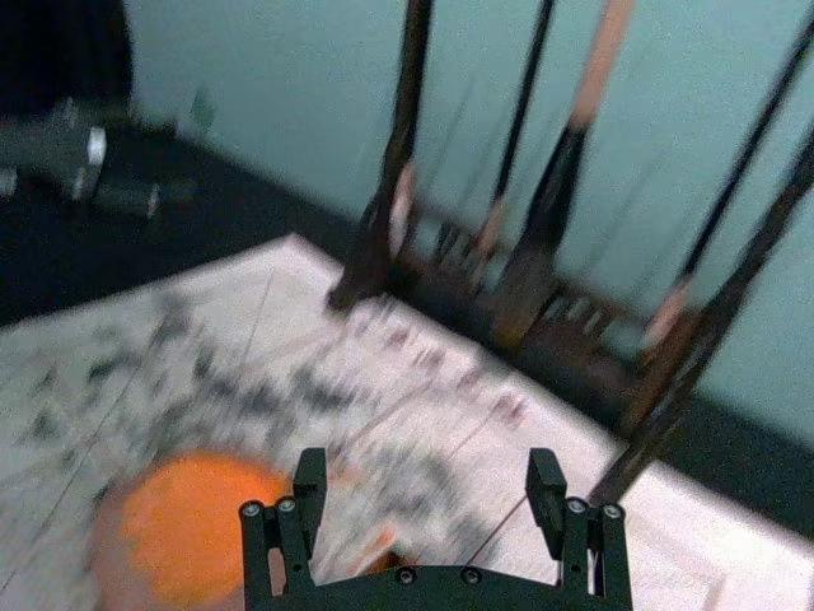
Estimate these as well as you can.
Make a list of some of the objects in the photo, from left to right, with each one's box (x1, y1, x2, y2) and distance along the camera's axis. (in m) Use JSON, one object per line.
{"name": "white patterned paper sheet", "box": [0, 237, 814, 610], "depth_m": 0.324}
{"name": "black metal device", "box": [0, 99, 196, 219], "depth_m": 0.316}
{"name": "orange round object", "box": [121, 451, 290, 608], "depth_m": 0.239}
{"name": "dark wooden rack", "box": [394, 204, 698, 437], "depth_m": 0.323}
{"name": "paintbrush", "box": [472, 0, 553, 285], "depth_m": 0.333}
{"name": "paintbrush", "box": [492, 0, 633, 346], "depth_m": 0.303}
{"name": "paintbrush", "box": [640, 8, 814, 367], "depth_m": 0.265}

